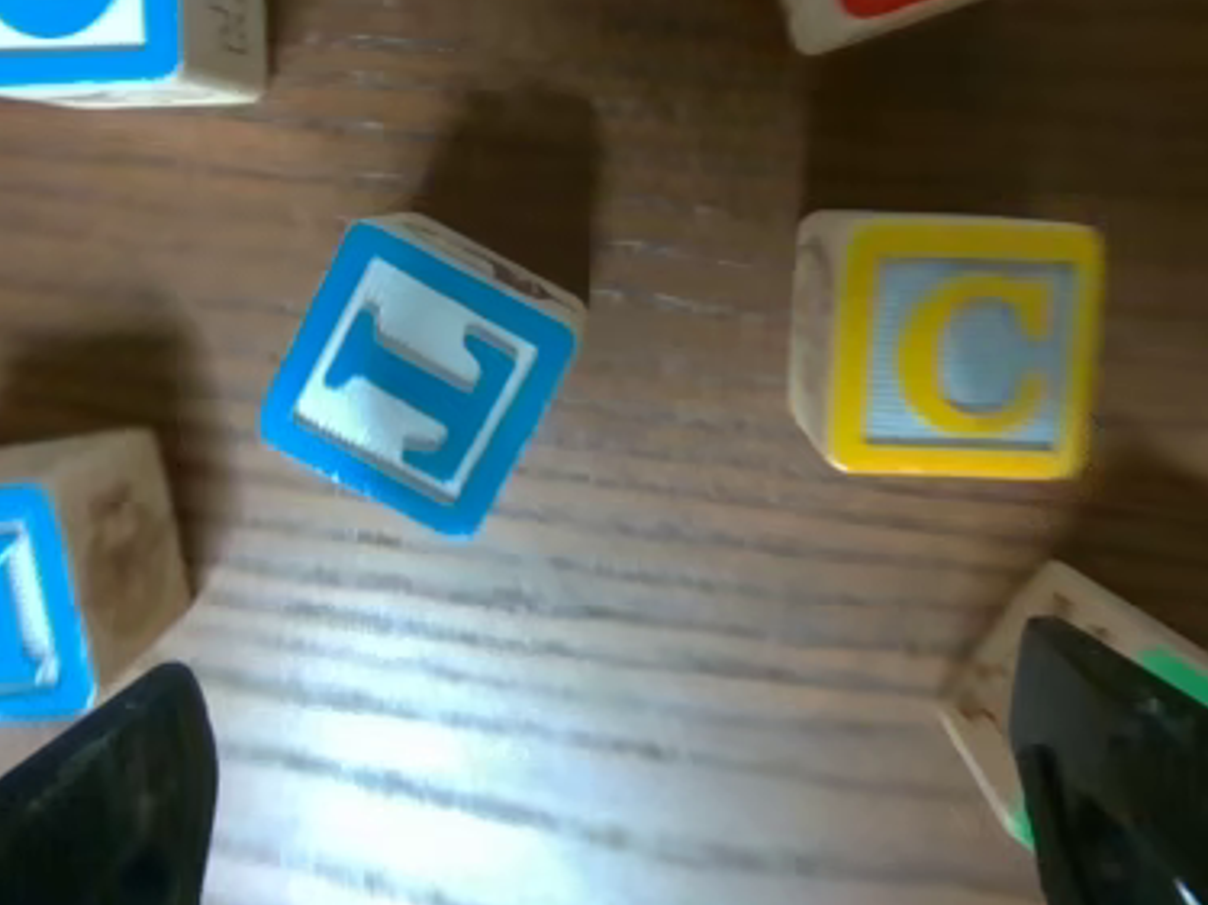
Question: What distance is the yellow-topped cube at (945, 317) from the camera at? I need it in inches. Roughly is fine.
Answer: 5

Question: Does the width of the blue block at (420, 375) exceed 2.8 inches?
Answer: no

